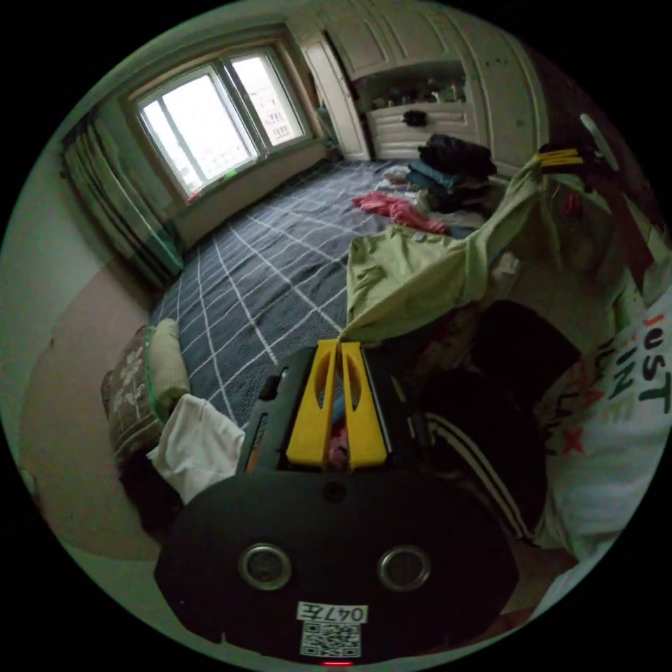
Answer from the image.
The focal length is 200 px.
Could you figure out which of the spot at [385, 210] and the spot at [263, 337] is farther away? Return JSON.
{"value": "spot at [385, 210]"}
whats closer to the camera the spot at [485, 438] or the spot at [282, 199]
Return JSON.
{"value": "spot at [485, 438]"}
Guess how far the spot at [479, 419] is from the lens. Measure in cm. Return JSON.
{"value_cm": 35.1}
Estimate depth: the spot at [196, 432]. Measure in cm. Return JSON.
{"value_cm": 48.8}
